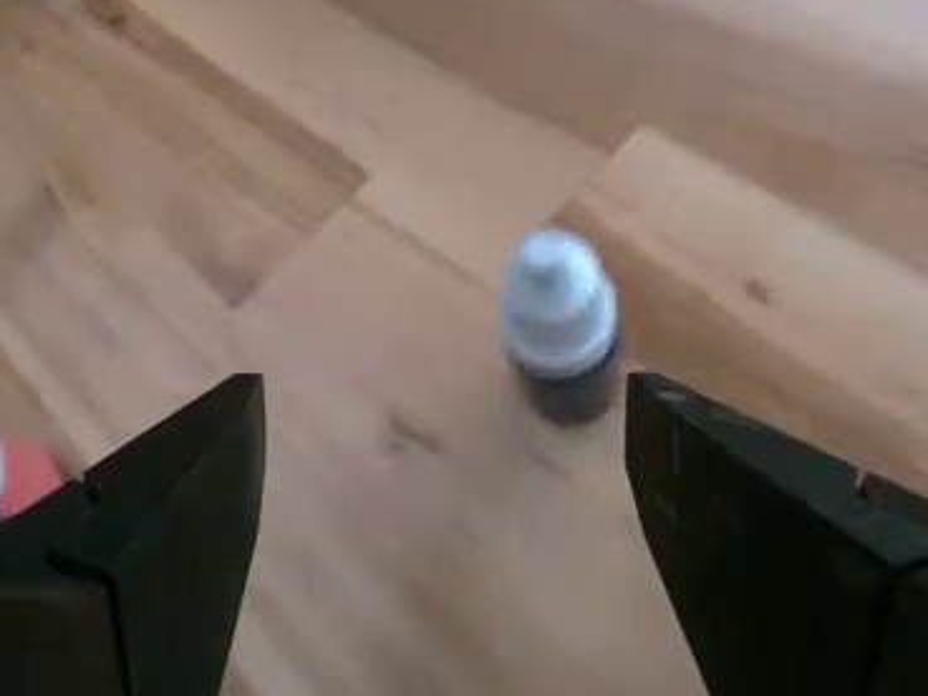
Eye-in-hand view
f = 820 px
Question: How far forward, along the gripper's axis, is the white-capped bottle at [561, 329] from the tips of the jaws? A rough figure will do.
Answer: 1 centimeter

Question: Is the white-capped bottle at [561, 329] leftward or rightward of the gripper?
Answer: right

